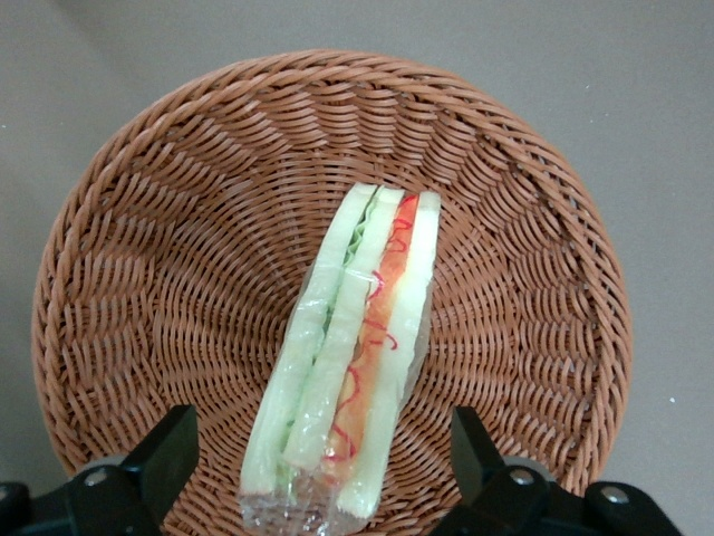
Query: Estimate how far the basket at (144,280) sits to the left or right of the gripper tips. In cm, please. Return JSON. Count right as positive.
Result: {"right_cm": -11.2}
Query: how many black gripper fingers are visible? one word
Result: Two
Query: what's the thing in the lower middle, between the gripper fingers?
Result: a sandwich in clear plastic wrap
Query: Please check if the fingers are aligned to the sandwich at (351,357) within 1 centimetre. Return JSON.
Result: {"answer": false}
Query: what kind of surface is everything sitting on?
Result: A plain, smooth grey surface.
